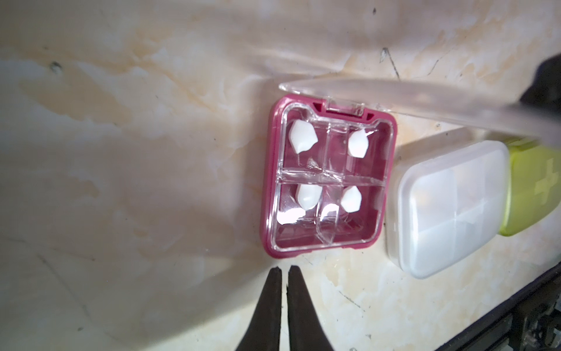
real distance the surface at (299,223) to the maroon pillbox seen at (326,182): 0.9 in
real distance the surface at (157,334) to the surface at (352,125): 5.1 in
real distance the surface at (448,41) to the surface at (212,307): 7.9 in
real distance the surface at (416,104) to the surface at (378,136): 1.9 in
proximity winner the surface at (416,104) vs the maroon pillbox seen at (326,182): the maroon pillbox seen at (326,182)
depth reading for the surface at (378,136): 4.0 in
